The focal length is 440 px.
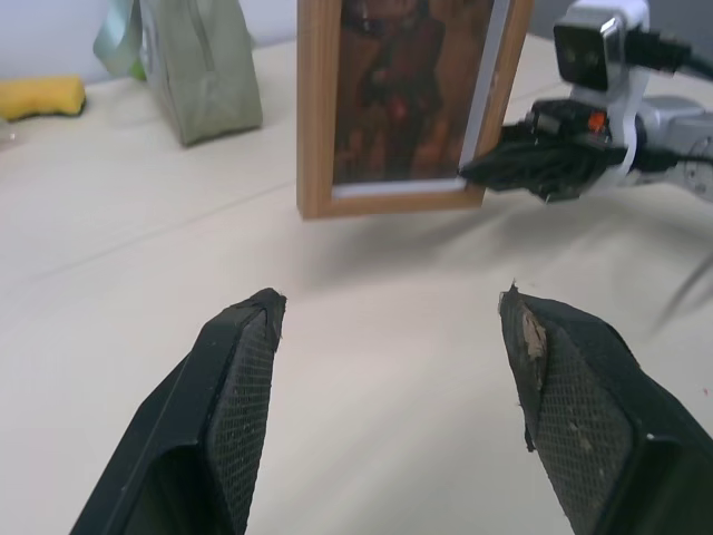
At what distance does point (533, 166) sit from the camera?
0.28 metres

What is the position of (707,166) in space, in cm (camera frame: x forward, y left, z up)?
(30.2, -24.7, 7.3)

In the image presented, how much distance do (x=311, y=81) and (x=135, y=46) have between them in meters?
0.32

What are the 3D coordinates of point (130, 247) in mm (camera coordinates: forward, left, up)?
(353, 183, 18)

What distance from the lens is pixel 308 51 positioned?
0.23 meters

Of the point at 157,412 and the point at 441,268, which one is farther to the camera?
the point at 441,268

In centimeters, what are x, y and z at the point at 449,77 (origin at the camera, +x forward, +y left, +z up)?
(26.3, -5.7, 11.7)

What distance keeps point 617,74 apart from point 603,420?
27.6 cm

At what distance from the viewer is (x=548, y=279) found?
33.7cm

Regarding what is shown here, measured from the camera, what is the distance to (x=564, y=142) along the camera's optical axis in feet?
0.94

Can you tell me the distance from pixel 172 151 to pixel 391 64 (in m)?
0.32

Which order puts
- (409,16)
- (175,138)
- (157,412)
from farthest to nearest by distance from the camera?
(175,138) → (409,16) → (157,412)

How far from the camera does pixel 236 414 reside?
0.07m

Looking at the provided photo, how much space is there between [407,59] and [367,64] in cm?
2.5

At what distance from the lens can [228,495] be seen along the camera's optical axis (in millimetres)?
66

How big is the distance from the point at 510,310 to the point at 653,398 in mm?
39

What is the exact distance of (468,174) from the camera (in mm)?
287

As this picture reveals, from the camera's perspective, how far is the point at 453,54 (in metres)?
0.26

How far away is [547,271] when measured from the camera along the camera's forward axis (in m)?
0.34

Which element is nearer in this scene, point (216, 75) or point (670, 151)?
point (670, 151)

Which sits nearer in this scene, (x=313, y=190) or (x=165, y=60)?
(x=313, y=190)

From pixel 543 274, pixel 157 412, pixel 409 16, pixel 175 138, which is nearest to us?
pixel 157 412

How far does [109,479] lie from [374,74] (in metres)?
0.24
